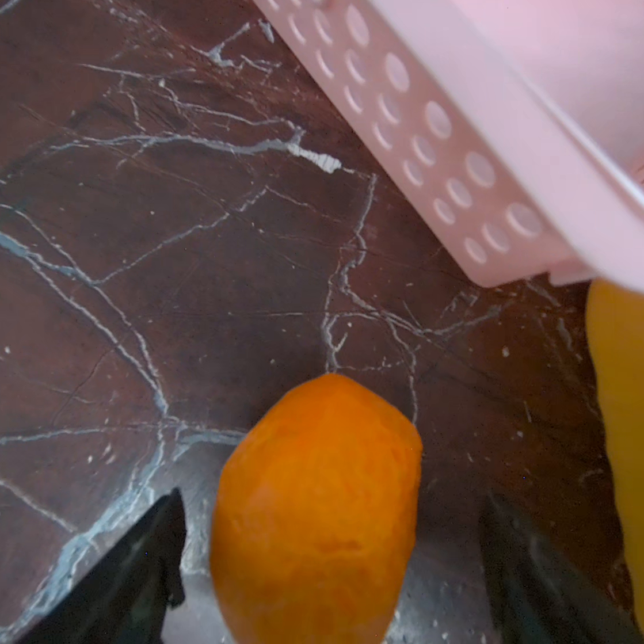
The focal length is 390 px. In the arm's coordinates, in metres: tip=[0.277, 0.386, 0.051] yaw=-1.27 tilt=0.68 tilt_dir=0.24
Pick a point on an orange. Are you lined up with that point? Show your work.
Orange: at (313, 515)
Going straight down, the gripper lands at: (330, 515)
Offset right in the picture ≈ -0.004 m
Offset up in the picture ≈ 0.007 m
Picture right, in the arm's axes = (cos(yaw), sin(yaw)) = (cos(-1.27), sin(-1.27)) = (0.296, -0.955)
Picture up, in the arm's axes = (-sin(yaw), cos(yaw)) = (0.955, 0.296)
Move = offset right · picture right + offset up · picture up = -0.004 · (0.296, -0.955) + 0.007 · (0.955, 0.296) = (0.006, 0.006) m
New position = tip + move = (0.277, 0.386) + (0.006, 0.006) = (0.283, 0.392) m
Length of the move = √(0.006² + 0.006²) = 0.008 m
Lined up (within 0.02 m)? 0.008 < 0.02, so yes
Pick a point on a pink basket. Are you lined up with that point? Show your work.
Pink basket: at (609, 115)
Going straight down, the gripper lands at: (330, 515)
Offset right in the picture ≈ 0.111 m
Offset up in the picture ≈ 0.127 m
Picture right, in the arm's axes = (cos(yaw), sin(yaw)) = (cos(-1.27), sin(-1.27)) = (0.296, -0.955)
Picture up, in the arm's axes = (-sin(yaw), cos(yaw)) = (0.955, 0.296)
Move = offset right · picture right + offset up · picture up = 0.111 · (0.296, -0.955) + 0.127 · (0.955, 0.296) = (0.154, -0.068) m
New position = tip + move = (0.277, 0.386) + (0.154, -0.068) = (0.431, 0.318) m
Length of the move = √(0.154² + (-0.068)²) = 0.168 m
Lined up (within 0.02 m)? 0.168 ≥ 0.02, so no
